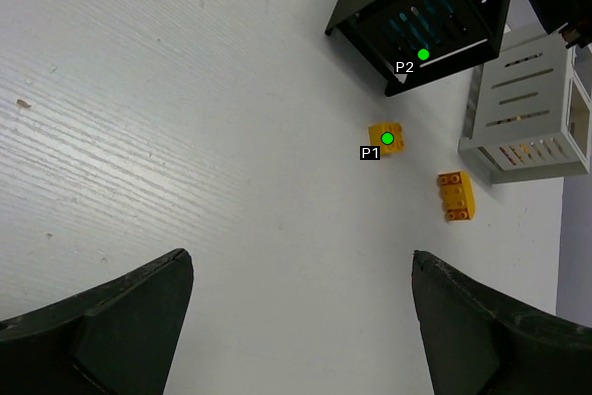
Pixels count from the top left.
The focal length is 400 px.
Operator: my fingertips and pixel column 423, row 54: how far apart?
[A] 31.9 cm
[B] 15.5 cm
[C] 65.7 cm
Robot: A
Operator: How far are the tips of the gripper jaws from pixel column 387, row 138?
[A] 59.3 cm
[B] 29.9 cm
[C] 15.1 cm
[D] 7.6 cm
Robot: B
